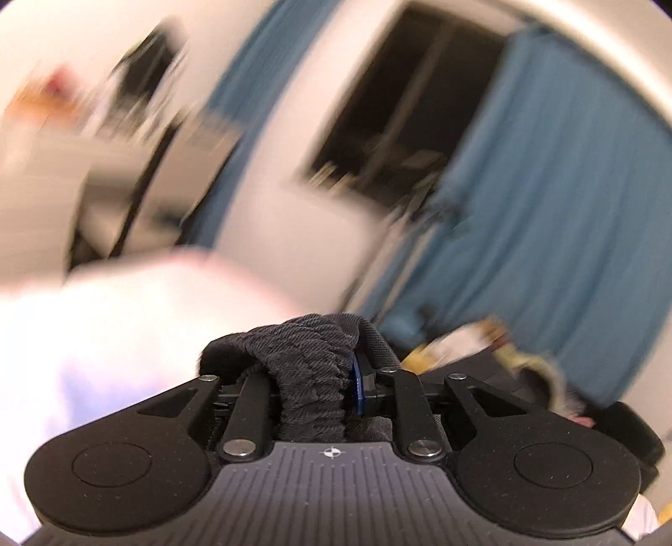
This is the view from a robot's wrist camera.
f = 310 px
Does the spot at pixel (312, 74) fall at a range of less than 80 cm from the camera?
no
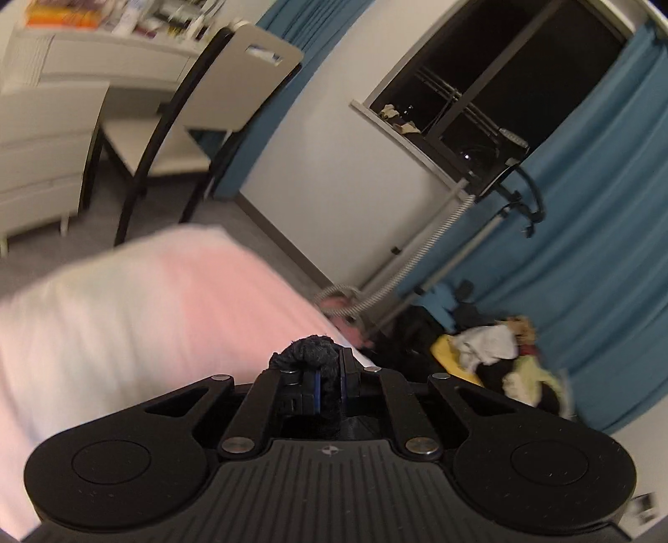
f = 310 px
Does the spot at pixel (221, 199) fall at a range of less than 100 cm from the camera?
no
